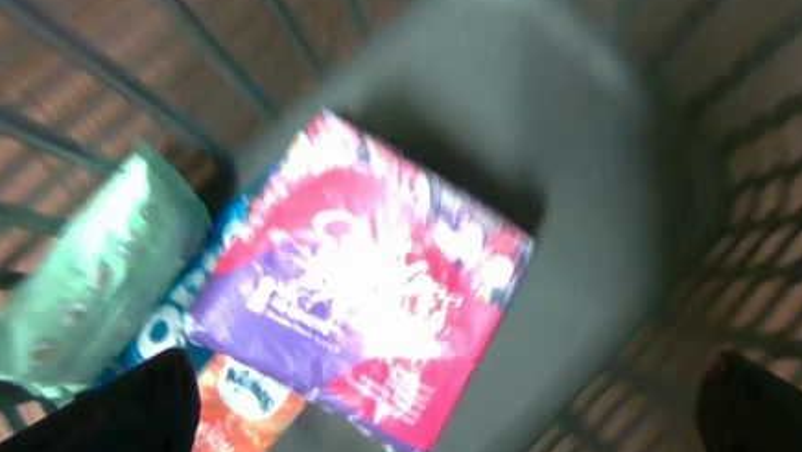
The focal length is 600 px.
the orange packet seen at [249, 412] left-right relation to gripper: Left.
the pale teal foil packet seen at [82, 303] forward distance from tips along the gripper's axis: 14.2 cm.
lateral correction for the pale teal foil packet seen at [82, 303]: Left.
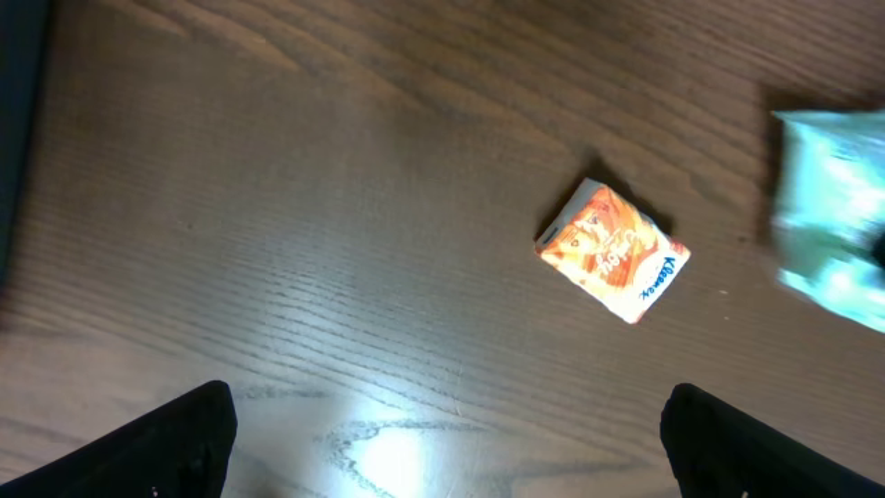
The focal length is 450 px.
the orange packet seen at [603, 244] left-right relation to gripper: Right.
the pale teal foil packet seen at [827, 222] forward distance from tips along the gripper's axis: 18.3 cm.
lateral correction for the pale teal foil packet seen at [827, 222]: Right.
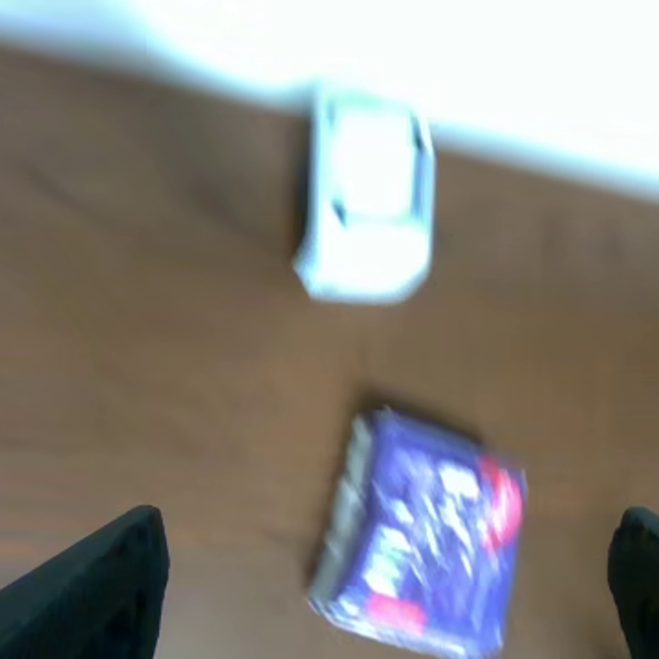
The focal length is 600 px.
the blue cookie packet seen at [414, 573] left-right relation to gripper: Right.
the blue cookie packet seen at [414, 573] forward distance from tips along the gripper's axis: 19.1 cm.
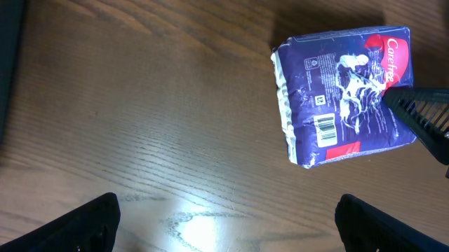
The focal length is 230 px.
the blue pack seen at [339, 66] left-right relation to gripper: Right.
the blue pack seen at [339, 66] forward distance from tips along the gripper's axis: 14.3 cm.
